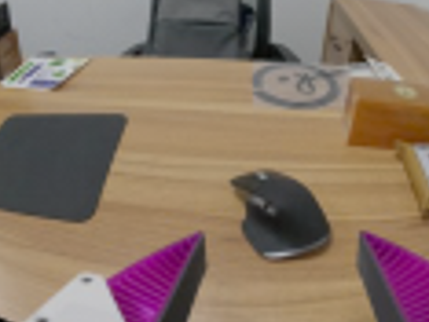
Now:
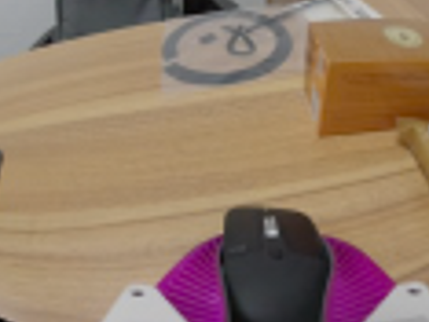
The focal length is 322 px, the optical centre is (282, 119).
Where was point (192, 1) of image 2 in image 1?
[262, 49]
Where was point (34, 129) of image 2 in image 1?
[156, 109]
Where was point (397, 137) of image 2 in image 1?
[396, 153]
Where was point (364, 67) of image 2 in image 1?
[377, 105]
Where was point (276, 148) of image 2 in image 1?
[321, 146]
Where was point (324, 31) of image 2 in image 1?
[358, 82]
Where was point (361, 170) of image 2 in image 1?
[368, 165]
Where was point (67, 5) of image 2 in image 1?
[160, 29]
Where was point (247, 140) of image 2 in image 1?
[304, 139]
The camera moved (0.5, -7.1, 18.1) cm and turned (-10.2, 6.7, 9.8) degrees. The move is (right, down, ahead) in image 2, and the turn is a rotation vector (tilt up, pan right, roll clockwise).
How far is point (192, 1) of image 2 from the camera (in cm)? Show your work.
Match in image 1: (262, 49)
Lens distortion: too large to triangulate
Estimated depth ≈ 83.9 cm
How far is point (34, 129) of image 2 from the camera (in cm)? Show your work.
Match in image 1: (156, 109)
Lens distortion: too large to triangulate
Estimated depth ≈ 26.5 cm
